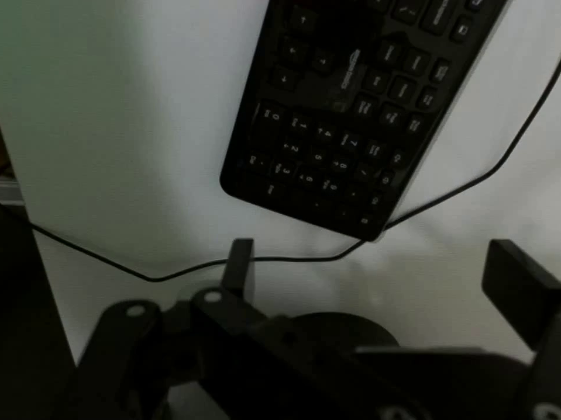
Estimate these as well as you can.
> Find the depth of the surface at (543,232). I need it in centimeters. A rough figure will do. Write numbers in words.
thirty-seven centimetres
> Based on this photo, what's the distance between the surface at (184,75) and the surface at (499,77)? I need it in centimeters. A rough figure will do. Write numbers in words.
twenty-two centimetres
> Of the surface at (184,75) and the surface at (420,353), which is a longer way from the camera?
the surface at (184,75)
> Is the surface at (499,77) nearer to the camera than the surface at (114,191), or the other way round?
the surface at (499,77)
> Which has the larger depth value, the surface at (11,257) or the surface at (266,288)?
the surface at (11,257)
> Give me the direct distance from the surface at (114,191) to the surface at (420,353). I need it in centimeters. A rough figure will do. Write numbers in words.
thirty-one centimetres
